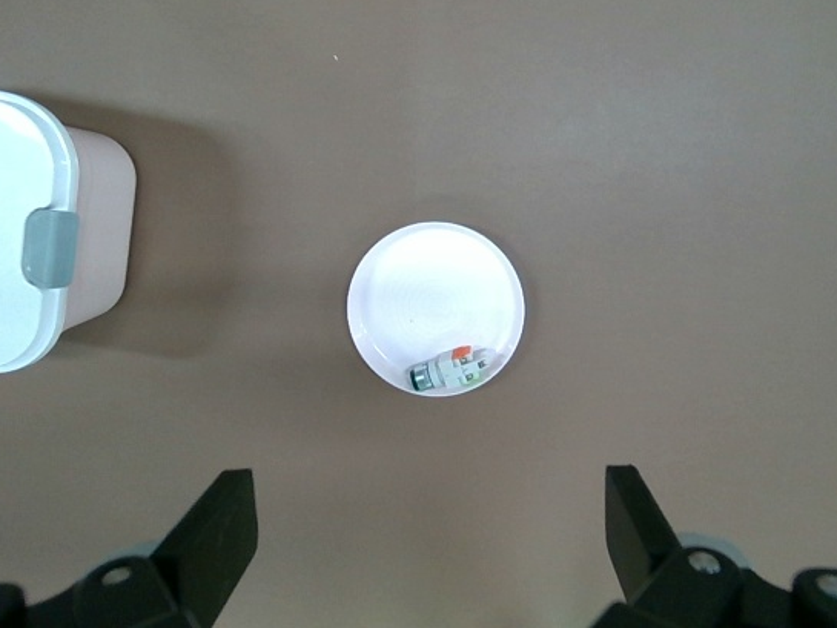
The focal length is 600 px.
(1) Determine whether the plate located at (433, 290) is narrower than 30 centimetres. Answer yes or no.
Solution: Yes.
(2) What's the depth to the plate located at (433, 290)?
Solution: 63.1 centimetres.
